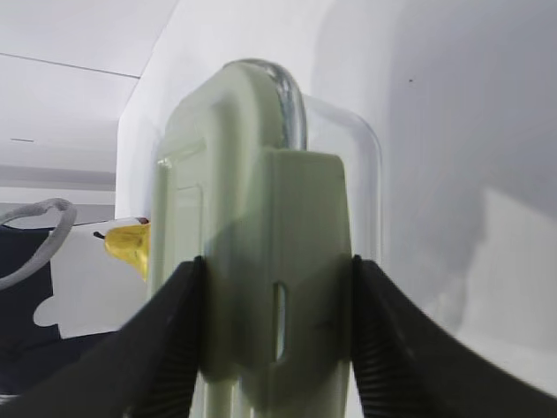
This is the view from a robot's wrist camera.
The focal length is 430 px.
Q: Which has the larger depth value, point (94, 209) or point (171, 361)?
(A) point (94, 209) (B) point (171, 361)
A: (A) point (94, 209)
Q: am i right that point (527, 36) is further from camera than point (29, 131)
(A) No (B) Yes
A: (A) No
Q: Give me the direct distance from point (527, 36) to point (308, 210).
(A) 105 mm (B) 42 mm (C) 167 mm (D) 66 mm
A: (A) 105 mm
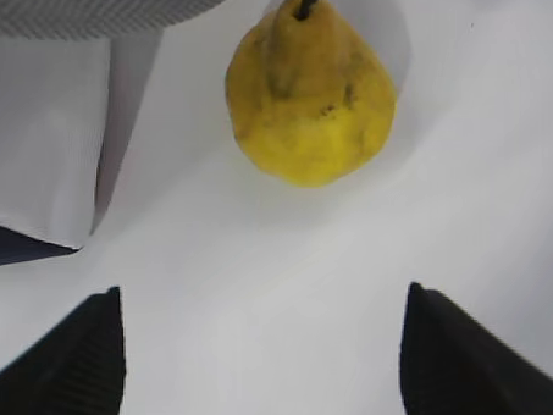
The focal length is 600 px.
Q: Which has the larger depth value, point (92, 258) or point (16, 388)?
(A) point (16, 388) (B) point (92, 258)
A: (B) point (92, 258)
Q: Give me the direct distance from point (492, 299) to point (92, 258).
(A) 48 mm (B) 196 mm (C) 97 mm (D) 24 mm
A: (B) 196 mm
